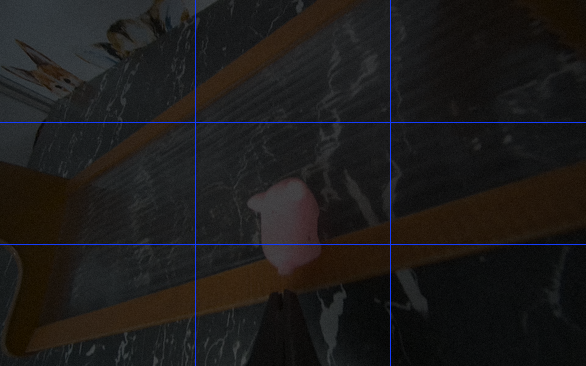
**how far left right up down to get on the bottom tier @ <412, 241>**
right by 2.2 inches / up by 1.0 inches

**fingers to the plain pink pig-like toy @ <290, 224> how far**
1.3 inches

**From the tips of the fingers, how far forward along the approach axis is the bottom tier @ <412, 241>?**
0.4 inches

